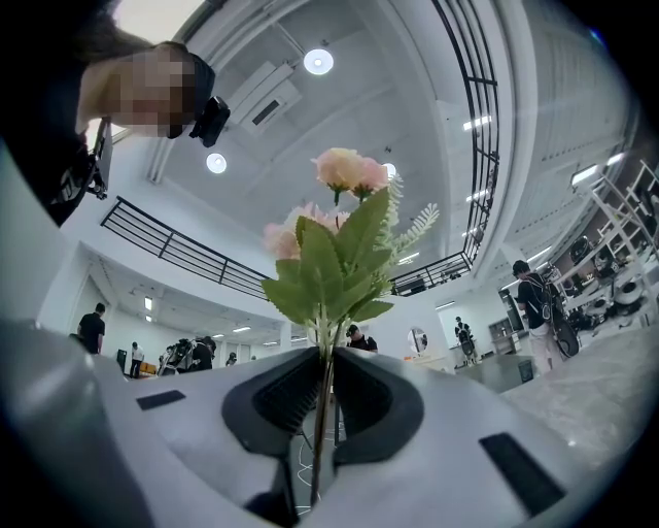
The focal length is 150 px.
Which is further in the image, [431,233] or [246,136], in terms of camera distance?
[431,233]

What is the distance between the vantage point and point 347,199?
16.451 ft

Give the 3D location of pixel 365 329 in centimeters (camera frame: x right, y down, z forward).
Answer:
(88.4, 147.5, 367.0)

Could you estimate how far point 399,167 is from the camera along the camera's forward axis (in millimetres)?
3947

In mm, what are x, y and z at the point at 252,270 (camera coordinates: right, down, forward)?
(-2240, 22, 4290)

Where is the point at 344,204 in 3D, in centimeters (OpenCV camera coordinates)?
(52.4, -226.1, 514.6)

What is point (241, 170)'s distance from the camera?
3697mm

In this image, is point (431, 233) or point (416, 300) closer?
point (416, 300)

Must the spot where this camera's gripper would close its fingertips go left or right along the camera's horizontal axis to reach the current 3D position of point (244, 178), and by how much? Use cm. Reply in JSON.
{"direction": "left", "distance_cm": 251.1}

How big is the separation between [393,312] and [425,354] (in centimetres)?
119.6

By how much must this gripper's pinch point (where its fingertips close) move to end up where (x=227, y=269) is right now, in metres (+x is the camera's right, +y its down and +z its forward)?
(-2.791, -0.061, 3.713)

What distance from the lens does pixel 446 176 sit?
3950mm

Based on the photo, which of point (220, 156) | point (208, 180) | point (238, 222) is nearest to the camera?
point (220, 156)

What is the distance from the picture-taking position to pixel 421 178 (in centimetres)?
416.6

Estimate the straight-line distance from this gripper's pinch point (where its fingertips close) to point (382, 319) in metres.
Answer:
3.914

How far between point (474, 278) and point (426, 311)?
227.3cm

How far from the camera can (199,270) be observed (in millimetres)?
3145

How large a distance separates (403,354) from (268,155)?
5997 millimetres

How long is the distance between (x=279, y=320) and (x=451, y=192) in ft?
23.785

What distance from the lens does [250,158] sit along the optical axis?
3469 mm

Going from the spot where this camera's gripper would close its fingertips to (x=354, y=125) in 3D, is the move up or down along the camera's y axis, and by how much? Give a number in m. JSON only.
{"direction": "up", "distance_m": 3.652}

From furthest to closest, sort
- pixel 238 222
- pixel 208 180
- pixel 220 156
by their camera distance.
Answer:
1. pixel 238 222
2. pixel 208 180
3. pixel 220 156

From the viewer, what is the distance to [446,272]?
4691 mm

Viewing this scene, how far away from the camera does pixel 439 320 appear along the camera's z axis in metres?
3.036

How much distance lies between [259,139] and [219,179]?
1746 millimetres

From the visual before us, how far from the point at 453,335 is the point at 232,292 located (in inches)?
266.87
